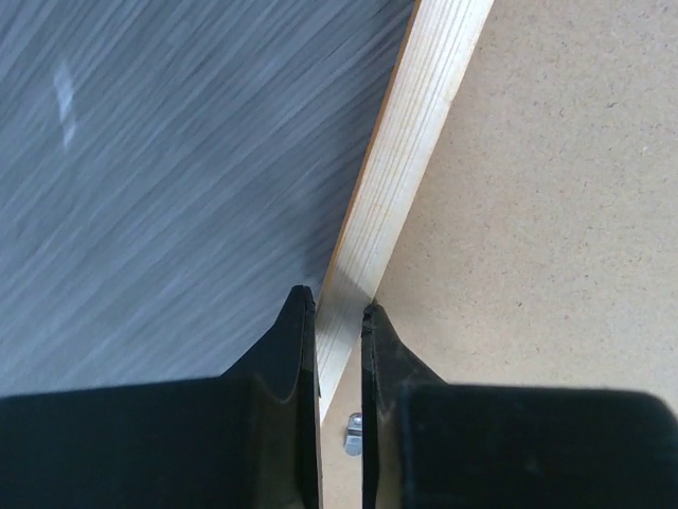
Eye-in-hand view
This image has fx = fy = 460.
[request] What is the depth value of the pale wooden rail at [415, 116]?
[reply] The depth of the pale wooden rail at [415, 116] is 11.4 cm.
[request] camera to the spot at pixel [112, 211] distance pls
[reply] Along the camera's viewing axis, the spot at pixel [112, 211] is 15.2 cm out.
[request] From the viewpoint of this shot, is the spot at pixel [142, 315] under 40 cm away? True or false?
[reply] true
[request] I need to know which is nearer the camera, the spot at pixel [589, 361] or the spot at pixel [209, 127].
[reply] Out of the spot at pixel [589, 361] and the spot at pixel [209, 127], closest to the camera is the spot at pixel [209, 127].
